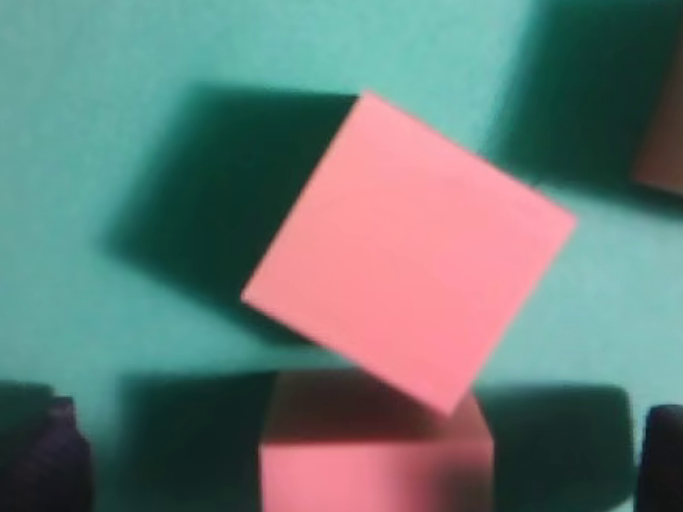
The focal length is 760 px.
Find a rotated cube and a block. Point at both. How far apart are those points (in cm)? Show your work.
Rotated cube: at (406, 248), depth ≈ 9.5 cm
Block: at (377, 504), depth ≈ 9.9 cm
Offset in the image plane ≈ 3.4 cm
Depth offset = 9.9 − 9.5 = 0.4 cm
Straight-line distance = √(offset in the image plane² + depth offset²) = √(3.4² + 0.4²) = 3.4 cm
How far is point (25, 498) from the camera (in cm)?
9.8
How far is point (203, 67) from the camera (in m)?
0.120
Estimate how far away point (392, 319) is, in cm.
9.6
